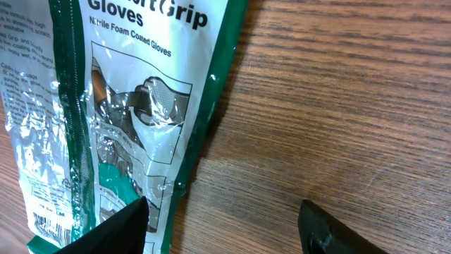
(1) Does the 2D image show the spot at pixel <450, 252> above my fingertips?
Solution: no
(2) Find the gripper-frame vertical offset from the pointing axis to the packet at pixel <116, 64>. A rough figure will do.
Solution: 6 centimeters up
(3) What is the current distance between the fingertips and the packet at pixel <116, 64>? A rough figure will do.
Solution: about 7 centimeters
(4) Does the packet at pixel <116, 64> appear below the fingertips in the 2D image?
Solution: no
